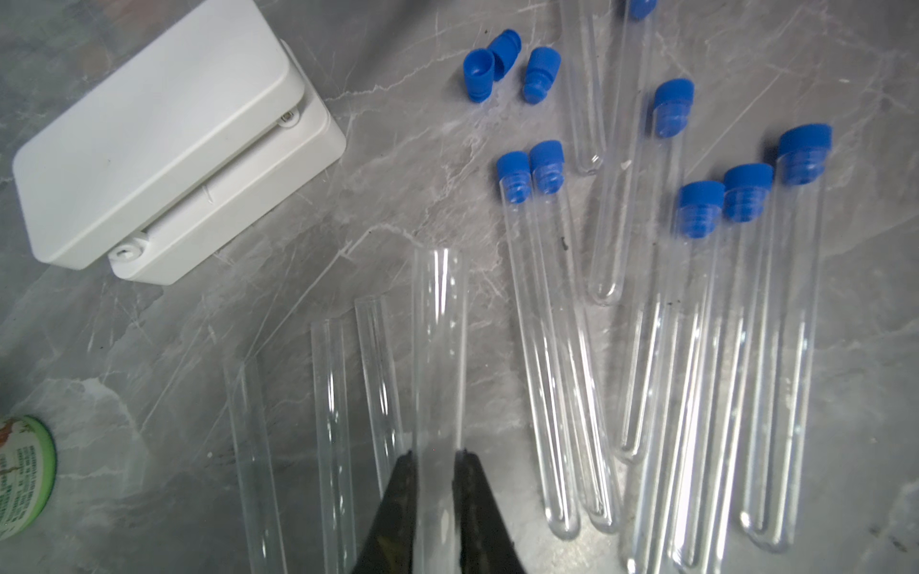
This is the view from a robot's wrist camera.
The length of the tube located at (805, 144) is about 0.162 meters.
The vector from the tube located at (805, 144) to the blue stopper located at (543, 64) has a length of 0.115 meters.
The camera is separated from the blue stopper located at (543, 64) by 0.160 meters.
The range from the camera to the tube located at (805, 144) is 0.134 meters.
